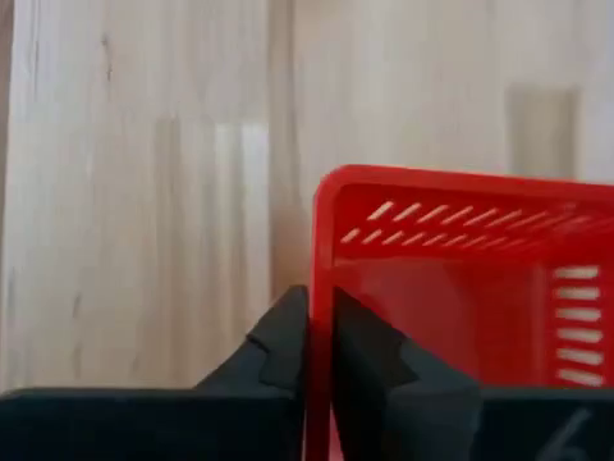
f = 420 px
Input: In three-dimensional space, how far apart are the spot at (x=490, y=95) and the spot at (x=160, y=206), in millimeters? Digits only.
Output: 139
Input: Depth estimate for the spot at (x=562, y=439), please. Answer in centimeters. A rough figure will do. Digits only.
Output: 4
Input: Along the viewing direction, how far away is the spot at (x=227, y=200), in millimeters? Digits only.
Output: 150
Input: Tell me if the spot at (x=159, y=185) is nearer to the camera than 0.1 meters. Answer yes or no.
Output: No.
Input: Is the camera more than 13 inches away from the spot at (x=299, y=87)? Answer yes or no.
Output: No.
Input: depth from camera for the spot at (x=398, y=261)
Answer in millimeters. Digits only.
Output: 161
